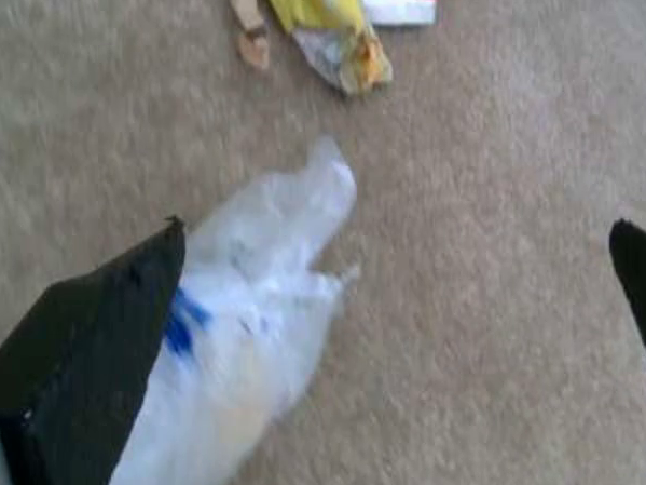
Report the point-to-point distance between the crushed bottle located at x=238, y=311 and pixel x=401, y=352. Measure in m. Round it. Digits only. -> 0.14
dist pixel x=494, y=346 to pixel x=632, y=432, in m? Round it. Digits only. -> 0.15
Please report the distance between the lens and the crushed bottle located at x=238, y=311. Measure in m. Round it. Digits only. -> 0.20
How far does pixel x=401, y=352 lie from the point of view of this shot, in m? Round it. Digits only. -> 0.31
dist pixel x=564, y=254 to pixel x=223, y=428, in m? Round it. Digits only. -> 0.33
